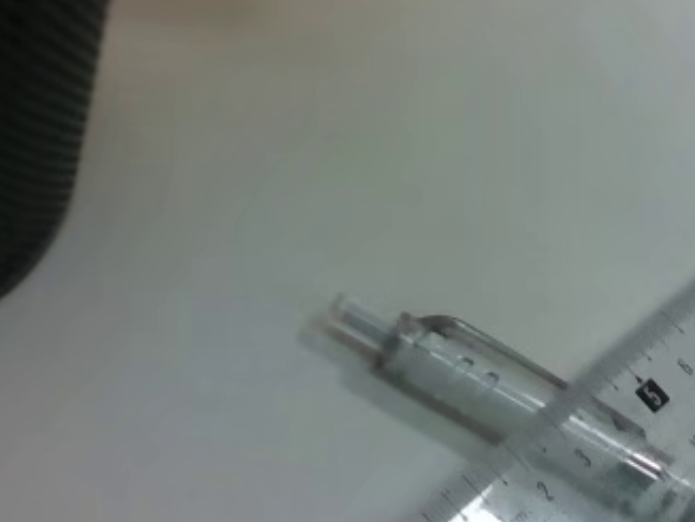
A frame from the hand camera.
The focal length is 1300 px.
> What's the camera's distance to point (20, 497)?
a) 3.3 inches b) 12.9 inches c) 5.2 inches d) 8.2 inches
d)
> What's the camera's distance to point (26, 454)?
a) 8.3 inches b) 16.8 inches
a)
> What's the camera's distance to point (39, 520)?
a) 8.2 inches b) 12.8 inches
a)
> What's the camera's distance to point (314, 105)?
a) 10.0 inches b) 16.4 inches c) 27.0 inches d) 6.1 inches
a)
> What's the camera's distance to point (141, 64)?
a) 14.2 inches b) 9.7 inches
b)
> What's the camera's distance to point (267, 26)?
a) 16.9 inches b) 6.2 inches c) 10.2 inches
c)
